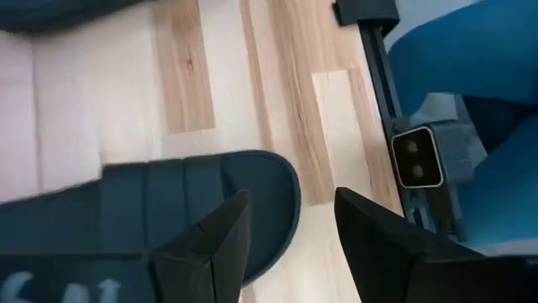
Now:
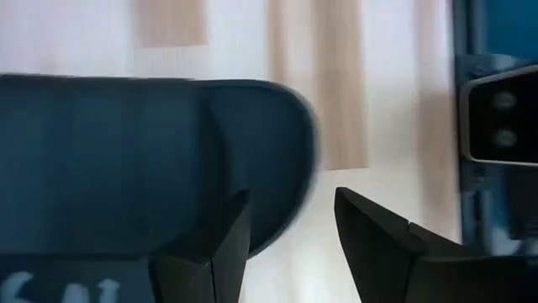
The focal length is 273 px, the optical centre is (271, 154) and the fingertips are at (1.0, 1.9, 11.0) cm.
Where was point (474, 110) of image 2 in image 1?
[399, 154]
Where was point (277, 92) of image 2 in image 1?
[267, 155]
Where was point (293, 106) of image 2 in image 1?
[280, 163]
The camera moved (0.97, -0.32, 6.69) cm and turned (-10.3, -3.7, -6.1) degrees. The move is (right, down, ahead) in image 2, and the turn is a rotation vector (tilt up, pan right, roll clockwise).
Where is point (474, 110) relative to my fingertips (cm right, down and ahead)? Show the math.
Match in image 1: (399, 154)
Lens distortion: small
Without the rotation = (399, 154) rotated by (10.3, 3.7, 6.1) degrees = (425, 119)
Parallax in x = 425 - 474 = -49 px
Pixels from centre = 425 - 271 = 154 px
Depth = (focal length × move right - pixels from centre × move ahead) / parallax = (273 × 0.97 - 154 × 6.69) / (-49) = (264.81 - 1030.26) / (-49) = -765.45 / (-49) = 15.6 cm
Right of the camera ≈ 11.8 cm
Down from the camera ≈ -2.5 cm
Offset = (right, down, depth) - fingertips = (11.8, -2.5, 15.6) - (1.0, 1.9, 11.0) = (10.8, -4.4, 4.6) cm
Between the fingers? no
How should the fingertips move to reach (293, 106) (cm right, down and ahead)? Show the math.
Match in image 1: (280, 163)
Lens distortion: small, but there's too little parallax to triangulate reliably
Depth by eye ≈ 14.6 cm
Right of the camera = (x - centre x) × depth / focal length = (293 - 271) × 14.6 / 273 = 1.2 cm
Down from the camera = (y - centre y) × depth / focal length = (106 - 154) × 14.6 / 273 = -2.6 cm
Offset = (right, down, depth) - fingertips = (1.2, -2.6, 14.6) - (1.0, 1.9, 11.0) = (0.2, -4.5, 3.6) cm
Between the fingers? no
